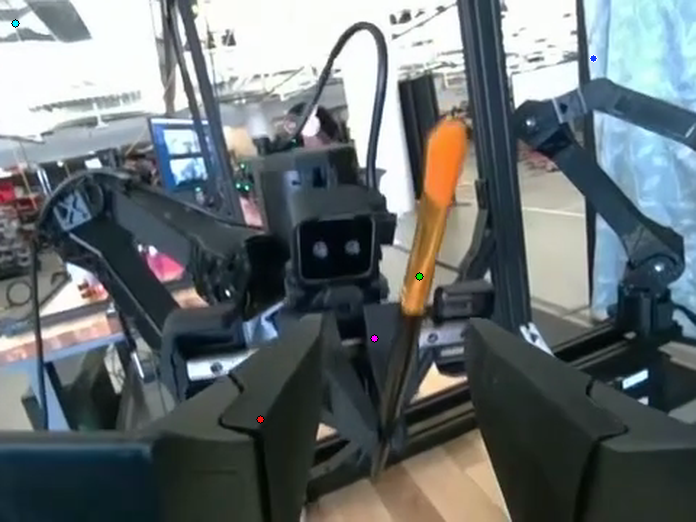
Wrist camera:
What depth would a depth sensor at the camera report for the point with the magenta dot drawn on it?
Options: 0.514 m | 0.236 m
0.236 m
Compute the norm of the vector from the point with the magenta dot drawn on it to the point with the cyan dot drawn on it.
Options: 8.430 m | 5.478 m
5.478 m
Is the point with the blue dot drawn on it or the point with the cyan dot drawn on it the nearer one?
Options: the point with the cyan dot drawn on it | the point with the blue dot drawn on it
the point with the blue dot drawn on it
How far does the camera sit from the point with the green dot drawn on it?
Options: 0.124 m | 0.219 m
0.124 m
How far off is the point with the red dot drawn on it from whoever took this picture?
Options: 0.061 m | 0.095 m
0.061 m
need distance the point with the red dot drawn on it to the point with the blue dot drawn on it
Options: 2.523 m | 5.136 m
2.523 m
